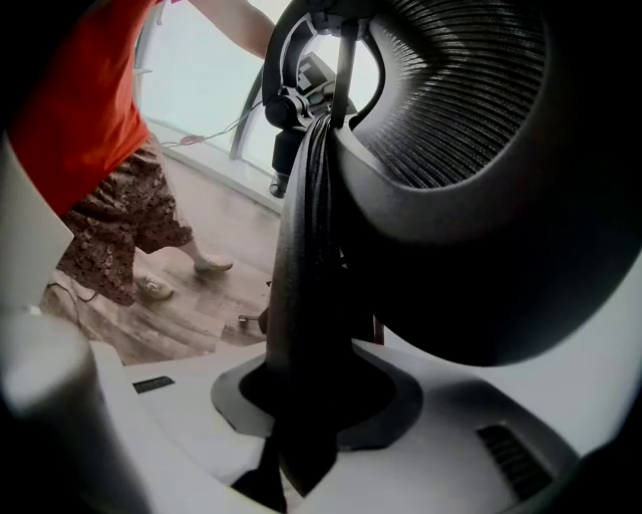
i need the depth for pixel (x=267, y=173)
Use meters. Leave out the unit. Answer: 1.304
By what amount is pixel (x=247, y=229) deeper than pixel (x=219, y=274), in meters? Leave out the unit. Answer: 0.255
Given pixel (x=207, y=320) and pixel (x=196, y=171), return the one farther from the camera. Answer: pixel (x=196, y=171)
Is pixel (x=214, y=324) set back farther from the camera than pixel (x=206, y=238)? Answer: Nope
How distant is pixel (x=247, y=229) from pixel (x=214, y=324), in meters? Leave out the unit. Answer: 0.704
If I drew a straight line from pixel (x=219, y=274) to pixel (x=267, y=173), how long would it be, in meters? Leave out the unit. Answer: 1.038
